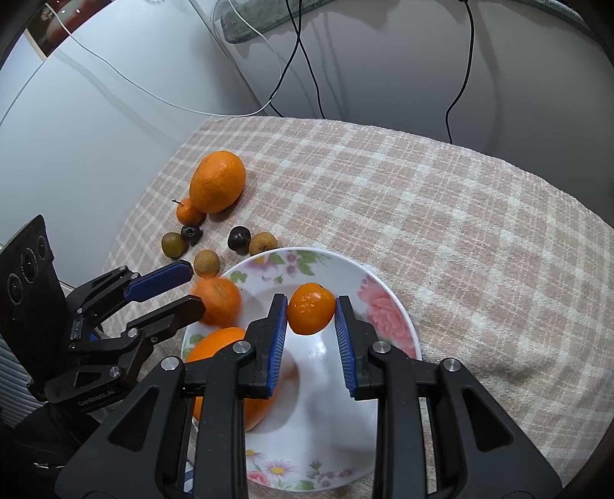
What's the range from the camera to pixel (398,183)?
0.204 meters
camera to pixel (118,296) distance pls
0.138 meters
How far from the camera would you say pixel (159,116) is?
0.358 meters
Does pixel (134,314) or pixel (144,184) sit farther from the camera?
Pixel (144,184)
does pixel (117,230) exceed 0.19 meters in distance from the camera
Yep
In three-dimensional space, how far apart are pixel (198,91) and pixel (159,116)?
0.108 meters
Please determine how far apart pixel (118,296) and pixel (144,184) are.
0.356 meters
